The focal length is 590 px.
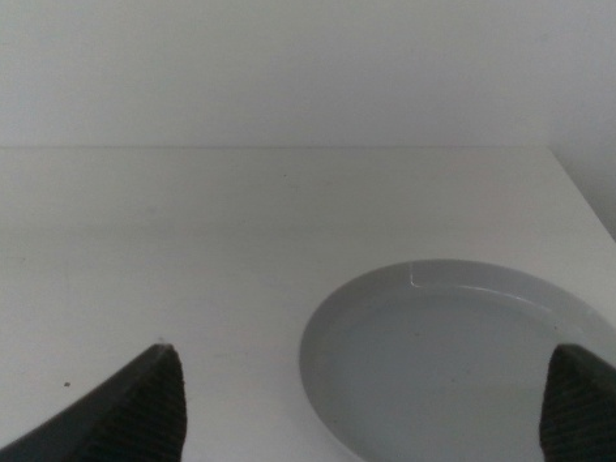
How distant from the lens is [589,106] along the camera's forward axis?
23.42 inches

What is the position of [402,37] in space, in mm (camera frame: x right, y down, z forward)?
(91, -186, 568)

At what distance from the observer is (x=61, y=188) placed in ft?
1.83

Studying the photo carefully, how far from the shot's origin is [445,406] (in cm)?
31.6

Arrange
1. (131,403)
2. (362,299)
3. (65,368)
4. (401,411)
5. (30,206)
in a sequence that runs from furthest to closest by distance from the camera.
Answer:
(30,206) > (362,299) > (65,368) > (401,411) > (131,403)

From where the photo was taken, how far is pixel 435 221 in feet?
1.62

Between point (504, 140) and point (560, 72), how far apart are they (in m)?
0.08

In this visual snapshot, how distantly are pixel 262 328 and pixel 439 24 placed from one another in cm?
35.2

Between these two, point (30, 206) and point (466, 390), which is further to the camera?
point (30, 206)

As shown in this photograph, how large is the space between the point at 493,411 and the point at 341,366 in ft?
0.29

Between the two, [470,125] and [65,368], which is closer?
[65,368]

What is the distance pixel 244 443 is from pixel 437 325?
14.5cm

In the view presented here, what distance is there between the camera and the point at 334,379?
0.33 metres

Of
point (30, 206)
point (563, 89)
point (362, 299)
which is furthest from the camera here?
point (563, 89)

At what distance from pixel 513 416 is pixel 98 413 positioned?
0.27m

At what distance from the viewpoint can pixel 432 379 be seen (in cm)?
33.4

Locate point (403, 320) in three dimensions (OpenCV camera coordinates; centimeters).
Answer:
(6.2, 5.8, 37.9)

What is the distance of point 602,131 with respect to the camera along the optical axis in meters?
0.61

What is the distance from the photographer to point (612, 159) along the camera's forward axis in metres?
0.62

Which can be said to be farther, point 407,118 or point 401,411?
point 407,118

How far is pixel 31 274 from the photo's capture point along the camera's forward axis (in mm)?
432

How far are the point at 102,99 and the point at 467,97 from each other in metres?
0.37

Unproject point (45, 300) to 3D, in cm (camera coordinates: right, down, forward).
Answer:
(-17.8, 4.7, 40.7)
